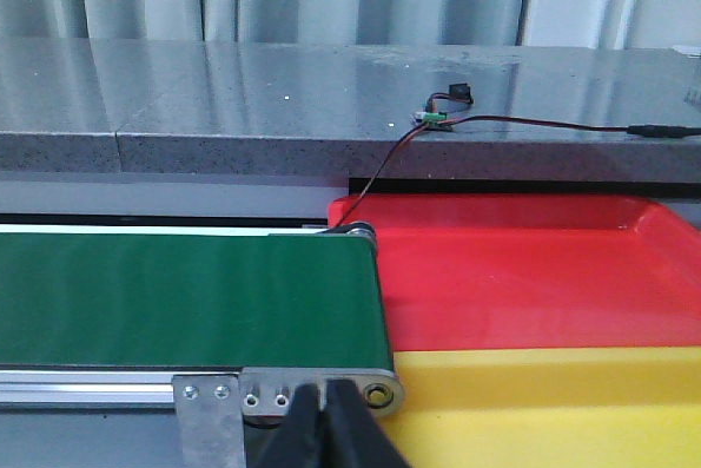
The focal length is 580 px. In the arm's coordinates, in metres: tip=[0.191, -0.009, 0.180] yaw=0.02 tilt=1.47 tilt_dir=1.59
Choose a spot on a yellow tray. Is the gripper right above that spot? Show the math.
Yellow tray: at (536, 461)
Going straight down, the gripper lands: below the picture
Error right in the picture: about 0.114 m
Error up in the picture: about 0.153 m
Picture right, in the arm's axes = (cos(yaw), sin(yaw)) = (cos(0.02), sin(0.02)) = (1.000, 0.020)
Picture up, in the arm's axes = (-sin(yaw), cos(yaw)) = (-0.020, 1.000)
Move = error right * picture right + error up * picture up = 0.114 * (1.000, 0.020) + 0.153 * (-0.020, 1.000) = (0.111, 0.155) m
New position = tip + move = (0.191, -0.009) + (0.111, 0.155) = (0.302, 0.146) m
Distance to move = sqrt(0.111^2 + 0.155^2) = 0.191 m
Lined up (within 0.02 m)? 0.191 >= 0.02, so no
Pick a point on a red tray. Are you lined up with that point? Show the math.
Red tray: at (513, 284)
Going straight down, the gripper lands: below the picture
Error right in the picture: about 0.159 m
Error up in the picture: about 0.351 m
Picture right, in the arm's axes = (cos(yaw), sin(yaw)) = (cos(0.02), sin(0.02)) = (1.000, 0.020)
Picture up, in the arm's axes = (-sin(yaw), cos(yaw)) = (-0.020, 1.000)
Move = error right * picture right + error up * picture up = 0.159 * (1.000, 0.020) + 0.351 * (-0.020, 1.000) = (0.152, 0.354) m
New position = tip + move = (0.191, -0.009) + (0.152, 0.354) = (0.343, 0.345) m
Distance to move = sqrt(0.152^2 + 0.354^2) = 0.385 m
Lined up (within 0.02 m)? 0.385 >= 0.02, so no
